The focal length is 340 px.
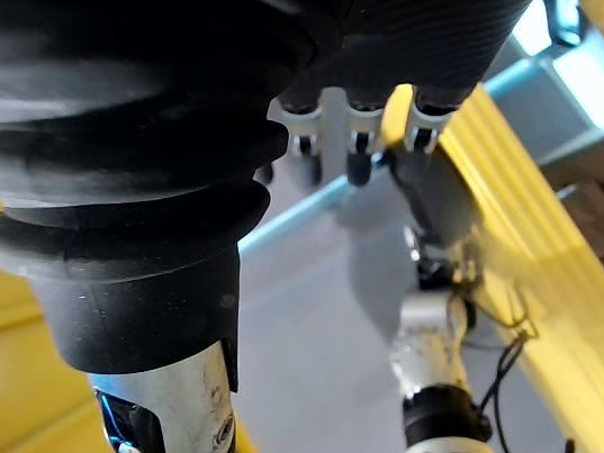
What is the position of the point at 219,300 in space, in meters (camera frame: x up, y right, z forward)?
(-0.018, -0.020, 0.084)

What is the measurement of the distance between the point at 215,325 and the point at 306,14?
71mm

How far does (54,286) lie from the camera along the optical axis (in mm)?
70

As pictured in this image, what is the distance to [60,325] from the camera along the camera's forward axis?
0.07 m

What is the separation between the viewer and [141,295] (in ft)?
0.24

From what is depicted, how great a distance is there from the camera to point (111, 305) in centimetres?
7.4

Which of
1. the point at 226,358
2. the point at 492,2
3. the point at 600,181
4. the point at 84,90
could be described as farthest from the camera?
the point at 600,181

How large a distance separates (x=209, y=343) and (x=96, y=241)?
0.04m

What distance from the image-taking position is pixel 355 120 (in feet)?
0.54

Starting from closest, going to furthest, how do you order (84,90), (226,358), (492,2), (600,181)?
(84,90) < (492,2) < (226,358) < (600,181)

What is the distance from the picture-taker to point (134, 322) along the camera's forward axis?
3.01 inches

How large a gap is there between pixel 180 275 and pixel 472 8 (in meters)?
0.08

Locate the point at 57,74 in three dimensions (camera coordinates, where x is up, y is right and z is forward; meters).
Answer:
(0.018, -0.030, 0.043)

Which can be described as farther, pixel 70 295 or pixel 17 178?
pixel 70 295

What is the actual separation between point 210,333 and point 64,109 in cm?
5.9

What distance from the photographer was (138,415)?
87mm

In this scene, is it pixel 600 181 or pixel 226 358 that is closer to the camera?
pixel 226 358

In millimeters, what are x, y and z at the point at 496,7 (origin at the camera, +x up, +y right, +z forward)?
(44, 39, 67)

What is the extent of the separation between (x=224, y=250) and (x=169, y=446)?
0.06m

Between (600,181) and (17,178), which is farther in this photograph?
(600,181)

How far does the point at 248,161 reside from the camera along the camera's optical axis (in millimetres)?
65

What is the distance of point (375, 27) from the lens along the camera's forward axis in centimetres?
7.1
